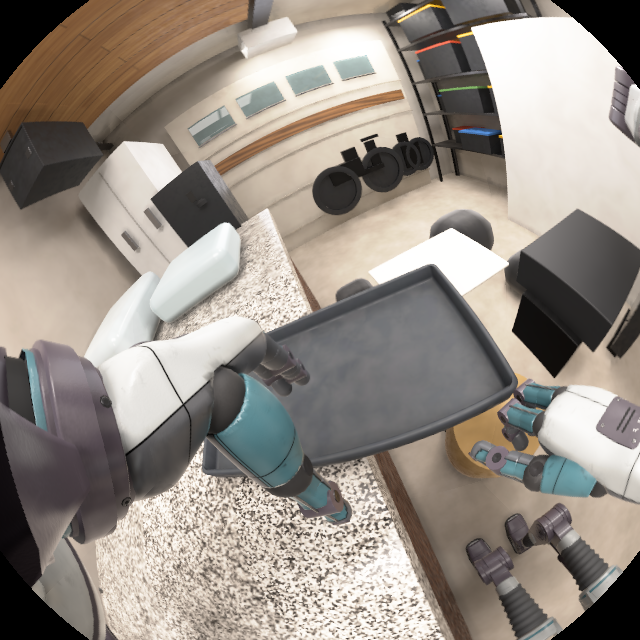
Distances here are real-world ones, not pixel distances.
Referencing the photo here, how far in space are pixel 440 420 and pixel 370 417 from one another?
113 millimetres

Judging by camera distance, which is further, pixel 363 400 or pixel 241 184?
pixel 241 184

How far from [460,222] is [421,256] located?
1.21 meters

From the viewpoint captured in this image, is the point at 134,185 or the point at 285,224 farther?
the point at 285,224

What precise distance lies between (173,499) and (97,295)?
4.828 feet

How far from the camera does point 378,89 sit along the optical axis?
5.896ft

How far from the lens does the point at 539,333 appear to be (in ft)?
0.68

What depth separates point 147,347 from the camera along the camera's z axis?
68 mm

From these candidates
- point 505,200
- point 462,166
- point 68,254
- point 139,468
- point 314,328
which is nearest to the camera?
point 139,468

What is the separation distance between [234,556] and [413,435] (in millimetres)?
383

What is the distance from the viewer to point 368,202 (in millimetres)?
2772

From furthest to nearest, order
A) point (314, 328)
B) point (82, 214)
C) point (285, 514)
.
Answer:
point (82, 214) → point (314, 328) → point (285, 514)

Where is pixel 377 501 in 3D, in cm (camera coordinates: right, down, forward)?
(8.1, 25.6, 26.0)

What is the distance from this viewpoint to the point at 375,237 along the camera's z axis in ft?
7.71

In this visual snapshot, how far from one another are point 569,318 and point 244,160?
2.77 m

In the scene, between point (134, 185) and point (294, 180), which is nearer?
point (134, 185)

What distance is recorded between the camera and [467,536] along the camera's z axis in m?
0.59

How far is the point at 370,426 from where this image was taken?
0.33 metres

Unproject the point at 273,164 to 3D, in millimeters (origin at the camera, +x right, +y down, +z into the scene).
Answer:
(-511, -1709, 2194)

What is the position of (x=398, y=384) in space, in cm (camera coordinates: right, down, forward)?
(12.4, 10.2, 35.3)

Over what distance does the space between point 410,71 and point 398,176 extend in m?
1.71

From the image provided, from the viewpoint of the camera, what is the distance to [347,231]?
2.68 metres

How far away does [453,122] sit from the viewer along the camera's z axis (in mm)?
2025
